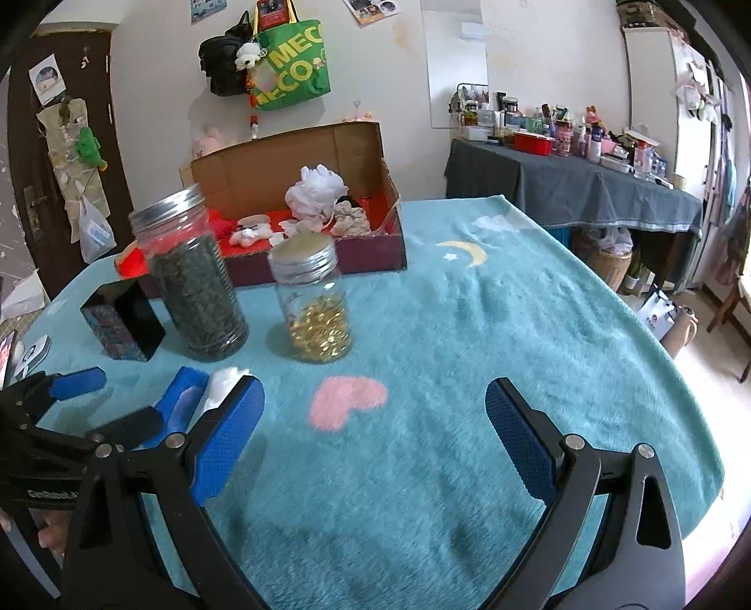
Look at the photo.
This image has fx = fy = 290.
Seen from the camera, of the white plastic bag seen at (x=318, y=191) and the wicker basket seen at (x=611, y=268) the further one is the wicker basket.
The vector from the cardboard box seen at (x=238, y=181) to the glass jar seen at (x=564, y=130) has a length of 47 inches.
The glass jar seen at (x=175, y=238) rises 5 inches from the bed.
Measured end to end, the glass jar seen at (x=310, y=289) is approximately 3 inches.
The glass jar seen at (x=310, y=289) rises 3 inches from the bed.
